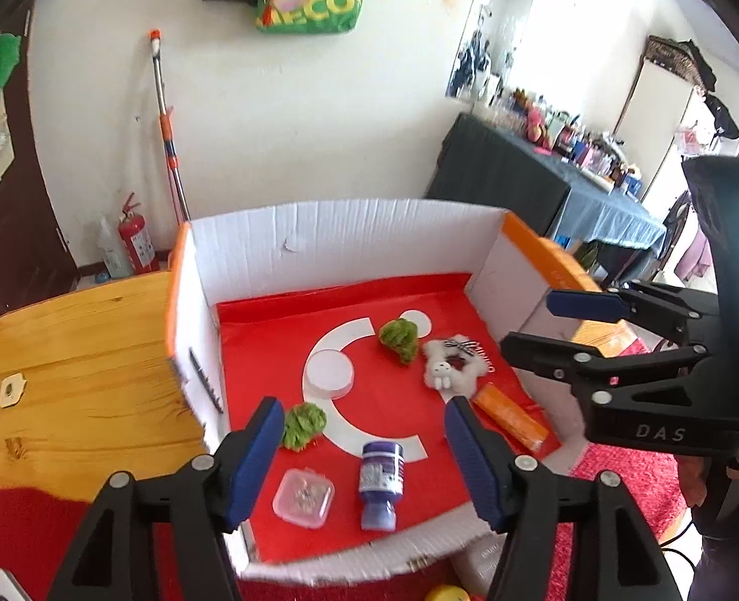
Estimate how far from the lens point 401,562 is. Answer in a sentence.
Point 401,562 sits 0.123 meters from the camera.
What's the length of the vector from point 234,520 to point 264,181? Answer in a sentence.
The direct distance between point 234,520 and point 264,181 works out to 1.304 meters.
depth of point 473,235
Answer in a sentence.
Point 473,235 is at a depth of 0.283 meters.
Find the distance between point 545,103 and the camera. Answer in a sentence.
The distance from the camera to point 545,103 is 1.113 meters.
Can you tell how far point 498,288 is from the camera? Answer in a sentence.
The camera's distance to point 498,288 comes out to 0.298 meters.
Is point 264,181 or is point 554,184 the farther one from the camera? Answer in a sentence.
Between point 264,181 and point 554,184, the one lying at greater depth is point 264,181.
How far from point 401,562 is point 545,103? Answer in a sentence.
Between point 545,103 and point 401,562, the distance is 1.712 meters.
How far from the camera would you say point 234,520 is? Answer in a sentence.
Seen from the camera, point 234,520 lies at a depth of 0.058 meters.
